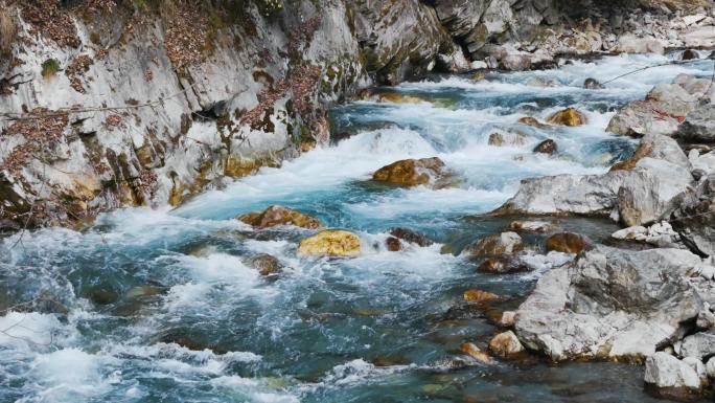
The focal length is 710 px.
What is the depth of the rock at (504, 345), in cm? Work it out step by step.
Edges: (492, 354), (518, 337)
Real span: about 31.1 cm
Span in the image = sqrt((518 - 492)^2 + (354 - 337)^2) = 31 px
Distance from the camera = focal length * real span / span in the image = 710 * 31.1 / 31 = 712.3 cm
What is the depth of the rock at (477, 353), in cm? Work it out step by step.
Edges: (460, 345), (491, 361)
Real span: about 36.1 cm
Span in the image = sqrt((491 - 460)^2 + (361 - 345)^2) = 35 px
Distance from the camera = focal length * real span / span in the image = 710 * 36.1 / 35 = 732.3 cm
